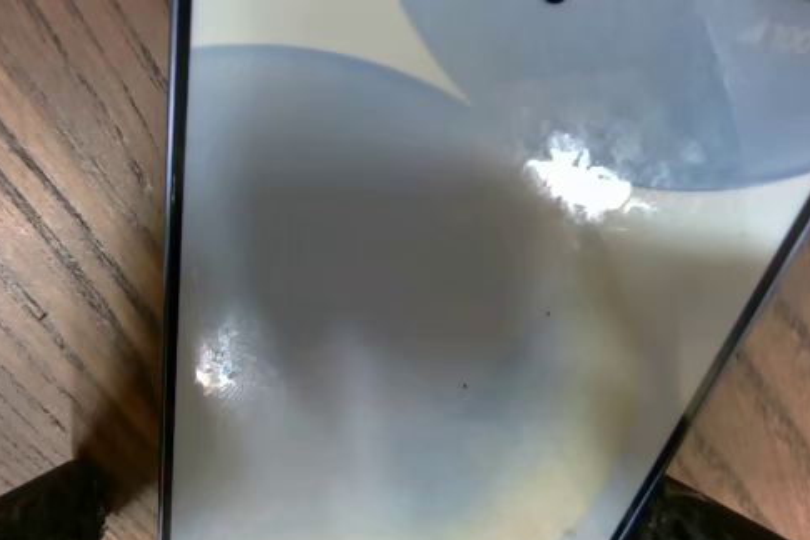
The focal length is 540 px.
The left/right displacement of the phone at x=499, y=185 relative to the tool tip is 19mm to the right.
Judging by the wrist camera, the tool tip reaches alignment with the phone at x=499, y=185 by moving up.
The distance between the lens and the phone at x=499, y=185 is 72mm.
